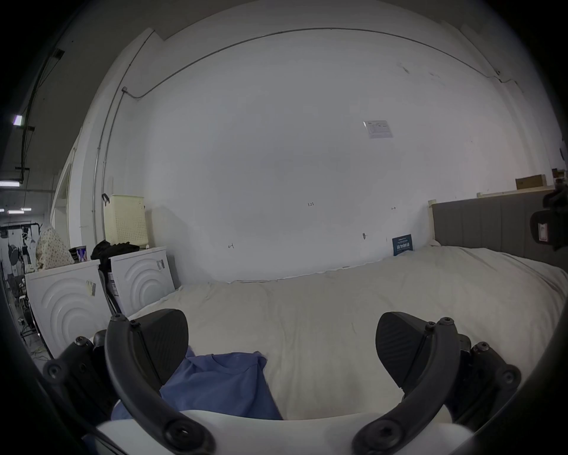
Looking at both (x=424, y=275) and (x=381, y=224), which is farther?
(x=381, y=224)

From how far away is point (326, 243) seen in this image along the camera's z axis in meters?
1.14

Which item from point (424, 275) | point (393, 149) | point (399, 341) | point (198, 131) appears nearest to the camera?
point (399, 341)

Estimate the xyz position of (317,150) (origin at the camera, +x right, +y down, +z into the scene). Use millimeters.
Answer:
(239, -569, 1127)

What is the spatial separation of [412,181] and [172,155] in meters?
2.12

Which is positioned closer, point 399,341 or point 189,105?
point 399,341

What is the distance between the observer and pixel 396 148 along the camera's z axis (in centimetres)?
104.2

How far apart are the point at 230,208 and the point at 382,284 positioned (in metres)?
1.11

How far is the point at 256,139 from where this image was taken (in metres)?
1.18

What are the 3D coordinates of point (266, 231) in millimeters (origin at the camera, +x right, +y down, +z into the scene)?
(-128, 24, 1198)

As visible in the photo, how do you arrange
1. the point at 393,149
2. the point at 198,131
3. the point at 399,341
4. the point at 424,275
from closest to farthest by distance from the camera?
the point at 399,341 < the point at 424,275 < the point at 393,149 < the point at 198,131

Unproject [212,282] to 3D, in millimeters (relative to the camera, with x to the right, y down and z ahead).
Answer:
(-534, 404, 1141)

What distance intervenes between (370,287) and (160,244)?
1.74 metres

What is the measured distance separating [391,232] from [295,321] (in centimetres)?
97.2

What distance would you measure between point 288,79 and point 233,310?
176.9 cm

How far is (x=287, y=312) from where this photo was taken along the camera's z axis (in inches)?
23.64

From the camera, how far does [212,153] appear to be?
48.46 inches

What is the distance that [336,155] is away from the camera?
3.646ft

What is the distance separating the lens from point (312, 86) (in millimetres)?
1096

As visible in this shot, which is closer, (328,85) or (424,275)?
(424,275)

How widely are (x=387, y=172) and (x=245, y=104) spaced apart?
1289mm

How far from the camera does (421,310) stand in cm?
37.6

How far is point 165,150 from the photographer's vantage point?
130.7cm
